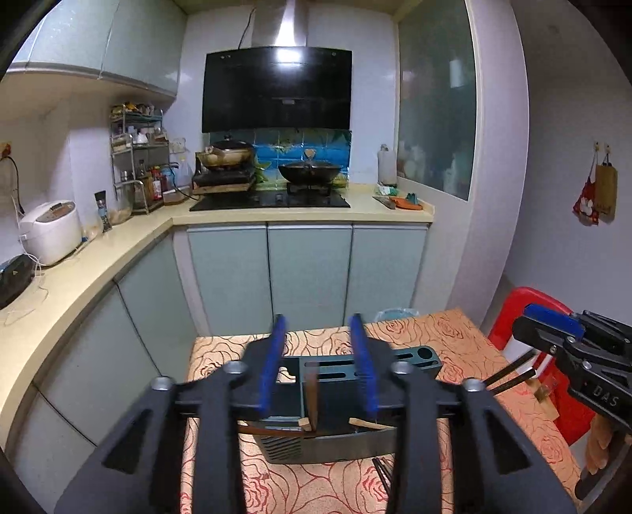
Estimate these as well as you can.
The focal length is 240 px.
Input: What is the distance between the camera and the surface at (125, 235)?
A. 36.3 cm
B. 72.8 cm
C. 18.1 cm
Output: B.
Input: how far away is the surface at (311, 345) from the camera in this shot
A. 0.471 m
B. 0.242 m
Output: A.
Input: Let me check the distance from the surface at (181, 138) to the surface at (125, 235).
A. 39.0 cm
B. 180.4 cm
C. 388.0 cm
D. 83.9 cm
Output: D.
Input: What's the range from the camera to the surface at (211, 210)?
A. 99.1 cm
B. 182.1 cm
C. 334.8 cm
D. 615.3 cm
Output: A.
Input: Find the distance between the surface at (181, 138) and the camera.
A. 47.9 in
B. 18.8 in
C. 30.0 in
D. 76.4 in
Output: A.
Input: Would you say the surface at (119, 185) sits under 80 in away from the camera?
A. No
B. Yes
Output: B.
